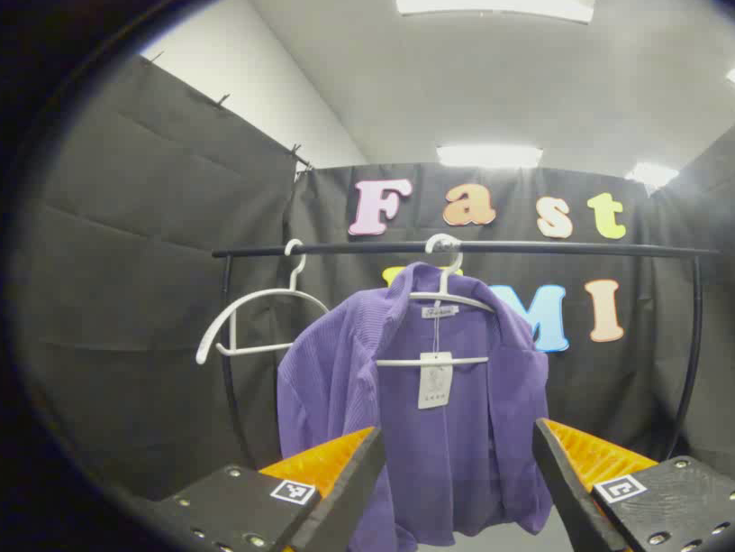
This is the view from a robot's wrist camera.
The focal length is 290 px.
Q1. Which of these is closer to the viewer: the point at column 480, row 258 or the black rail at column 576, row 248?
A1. the black rail at column 576, row 248

